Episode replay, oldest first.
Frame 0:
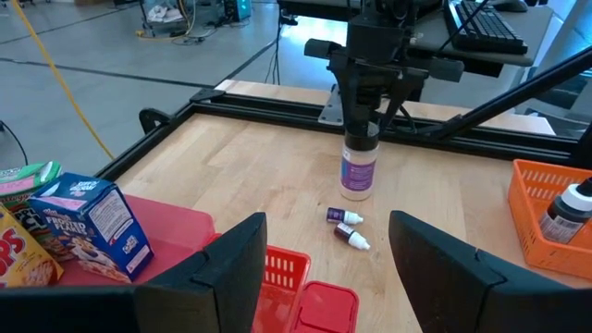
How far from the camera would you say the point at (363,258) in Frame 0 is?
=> 0.369 m
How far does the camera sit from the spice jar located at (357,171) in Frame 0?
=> 0.410 m
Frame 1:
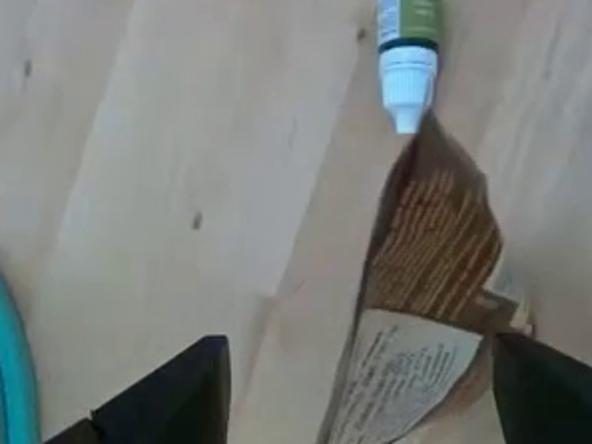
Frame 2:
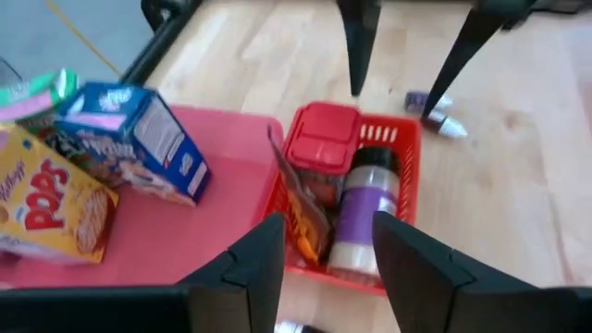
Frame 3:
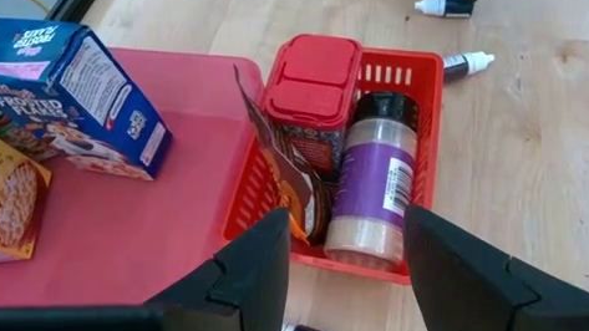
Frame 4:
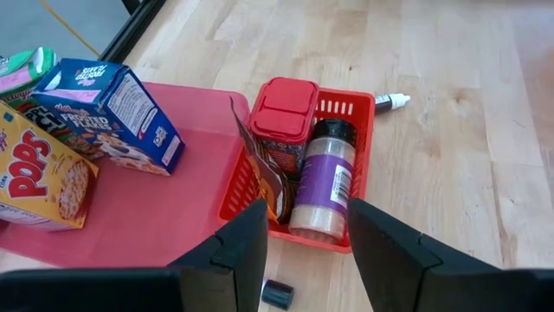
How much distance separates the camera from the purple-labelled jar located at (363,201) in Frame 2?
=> 0.239 m
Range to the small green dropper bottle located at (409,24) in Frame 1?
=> 0.195 m
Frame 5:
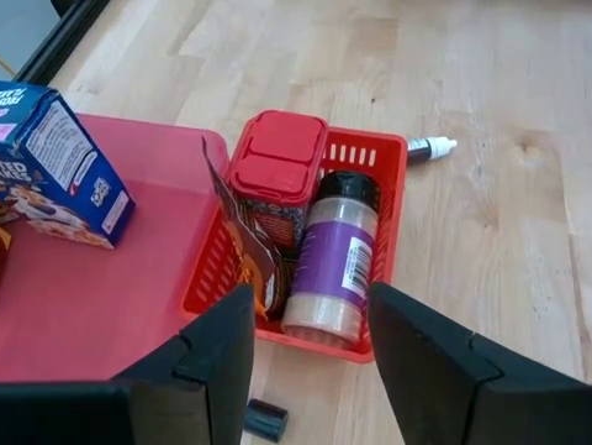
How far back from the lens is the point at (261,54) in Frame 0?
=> 3.359 m
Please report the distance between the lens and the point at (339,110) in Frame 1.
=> 0.218 m
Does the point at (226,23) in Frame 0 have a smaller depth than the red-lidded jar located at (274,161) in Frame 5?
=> No
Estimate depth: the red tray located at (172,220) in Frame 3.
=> 0.301 m
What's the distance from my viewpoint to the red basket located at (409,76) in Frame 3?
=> 0.276 m
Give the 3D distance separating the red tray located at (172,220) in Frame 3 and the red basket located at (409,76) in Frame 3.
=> 0.200 m
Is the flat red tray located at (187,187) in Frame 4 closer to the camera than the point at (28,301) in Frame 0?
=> No
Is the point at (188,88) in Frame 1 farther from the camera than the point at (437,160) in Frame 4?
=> No
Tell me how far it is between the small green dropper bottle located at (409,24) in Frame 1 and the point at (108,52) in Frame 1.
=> 0.121 m
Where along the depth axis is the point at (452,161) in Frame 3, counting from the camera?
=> 0.288 m
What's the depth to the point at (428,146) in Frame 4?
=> 0.298 m
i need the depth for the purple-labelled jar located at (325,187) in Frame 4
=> 0.236 m
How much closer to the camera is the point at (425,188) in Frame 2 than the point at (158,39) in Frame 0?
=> 3.600 m
